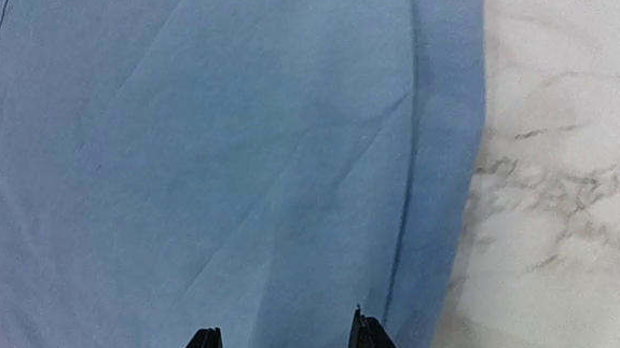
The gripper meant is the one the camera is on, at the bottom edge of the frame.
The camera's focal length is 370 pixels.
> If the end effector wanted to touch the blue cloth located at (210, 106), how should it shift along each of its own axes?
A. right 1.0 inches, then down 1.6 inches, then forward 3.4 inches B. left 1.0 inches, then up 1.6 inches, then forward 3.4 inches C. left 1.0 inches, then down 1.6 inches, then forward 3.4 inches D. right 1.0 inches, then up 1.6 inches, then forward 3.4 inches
B
